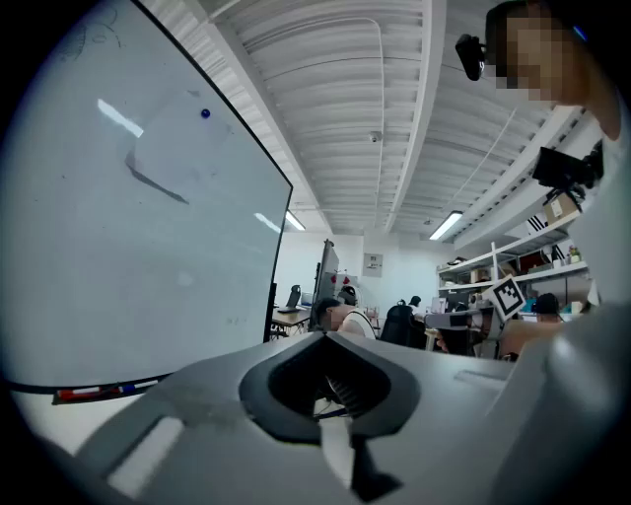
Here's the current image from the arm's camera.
How far does point x=286, y=186 lie from the point of view of this shot? (Unit: centimetres) Roughly is fine. Answer in JSON.
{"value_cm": 76}

What distance separates point x=285, y=146 from the camera? (Unit: centimetres) Roughly is fine. Answer in JSON.
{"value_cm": 156}

Is point x=438, y=233 farther from the camera than point x=423, y=299? Answer in JSON.
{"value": false}

What depth does the camera see point x=346, y=216 at? (Unit: centimetres) Roughly is fine. Answer in JSON.
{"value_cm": 327}

Point x=444, y=196 nearer to the lens than point x=192, y=343? Answer in JSON.
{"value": false}

I need the actual distance from point x=444, y=196 to point x=192, y=343, not the on-screen one. (Unit: centimetres) Roughly is fine. Answer in JSON.
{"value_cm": 346}

